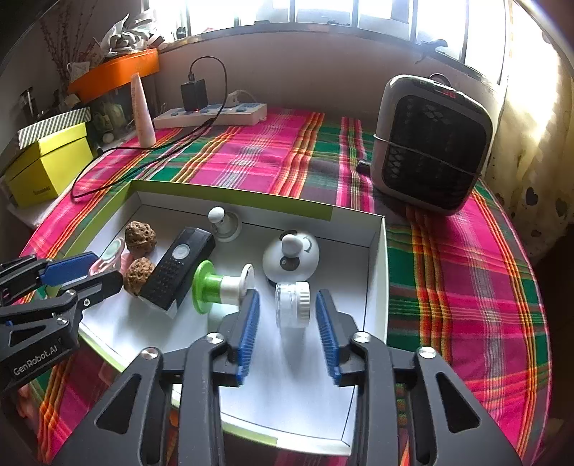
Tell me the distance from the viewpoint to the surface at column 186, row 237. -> Around 5.8 in.
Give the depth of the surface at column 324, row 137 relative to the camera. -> Estimated at 12.5 in.
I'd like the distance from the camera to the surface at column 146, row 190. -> Close to 7.4 in.
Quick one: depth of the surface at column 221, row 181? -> Its depth is about 9.1 in.
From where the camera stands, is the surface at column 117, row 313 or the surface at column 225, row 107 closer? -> The surface at column 117, row 313 sits closer.
